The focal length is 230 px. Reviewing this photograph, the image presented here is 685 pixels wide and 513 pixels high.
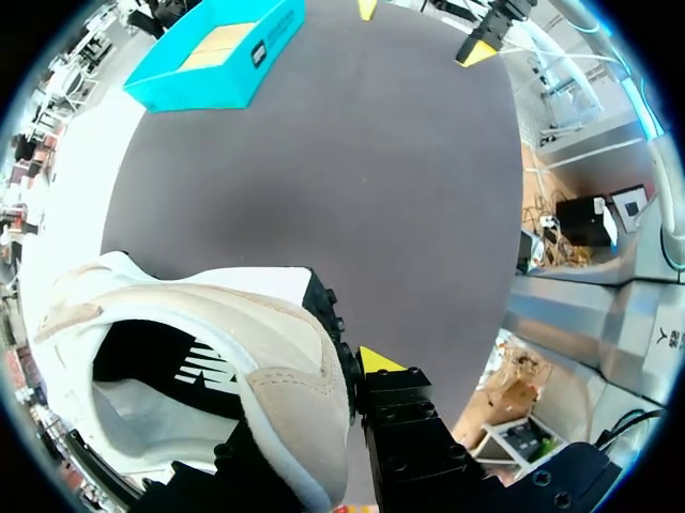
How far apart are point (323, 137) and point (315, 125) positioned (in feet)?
0.102

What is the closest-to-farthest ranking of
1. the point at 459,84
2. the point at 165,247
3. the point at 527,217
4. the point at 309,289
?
the point at 309,289 → the point at 165,247 → the point at 459,84 → the point at 527,217

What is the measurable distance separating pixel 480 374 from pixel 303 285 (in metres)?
0.514

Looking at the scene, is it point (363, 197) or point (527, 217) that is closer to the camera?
point (363, 197)

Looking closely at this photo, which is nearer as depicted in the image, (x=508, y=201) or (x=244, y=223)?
(x=244, y=223)

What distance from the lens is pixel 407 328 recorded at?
38.4 cm

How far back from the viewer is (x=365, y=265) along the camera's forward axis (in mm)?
373

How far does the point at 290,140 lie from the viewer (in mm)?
355

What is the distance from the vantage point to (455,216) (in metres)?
0.386

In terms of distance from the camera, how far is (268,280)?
0.372ft

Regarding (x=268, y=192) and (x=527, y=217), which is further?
(x=527, y=217)

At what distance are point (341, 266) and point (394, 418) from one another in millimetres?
313

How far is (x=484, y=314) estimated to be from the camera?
15.74 inches

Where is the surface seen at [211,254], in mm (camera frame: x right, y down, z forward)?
(-226, -12, 349)

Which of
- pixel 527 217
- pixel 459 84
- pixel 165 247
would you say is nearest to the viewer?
pixel 165 247

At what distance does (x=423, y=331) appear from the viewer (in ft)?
1.271

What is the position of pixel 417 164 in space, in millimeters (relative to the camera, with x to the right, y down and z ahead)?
(143, -182, 377)

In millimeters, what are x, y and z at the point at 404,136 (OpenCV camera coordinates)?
(120, -240, 373)

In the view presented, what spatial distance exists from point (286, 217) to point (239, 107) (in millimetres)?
257

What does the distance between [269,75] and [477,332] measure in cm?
70.9

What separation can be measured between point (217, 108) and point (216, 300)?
470 mm

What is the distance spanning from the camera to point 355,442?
1.262 feet

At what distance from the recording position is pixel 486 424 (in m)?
1.252
